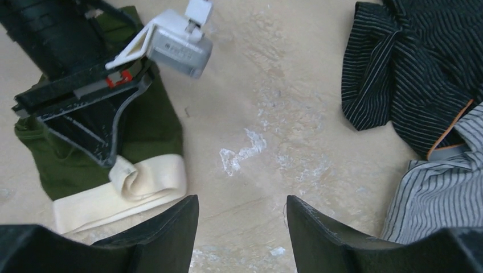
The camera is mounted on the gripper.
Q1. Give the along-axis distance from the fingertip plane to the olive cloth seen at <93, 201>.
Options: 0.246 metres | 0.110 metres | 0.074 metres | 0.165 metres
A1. 0.074 metres

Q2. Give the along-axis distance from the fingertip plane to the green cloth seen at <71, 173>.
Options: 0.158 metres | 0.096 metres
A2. 0.096 metres

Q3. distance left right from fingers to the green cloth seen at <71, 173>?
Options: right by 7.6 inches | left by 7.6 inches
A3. left by 7.6 inches

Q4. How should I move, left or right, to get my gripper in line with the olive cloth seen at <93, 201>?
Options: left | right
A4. left

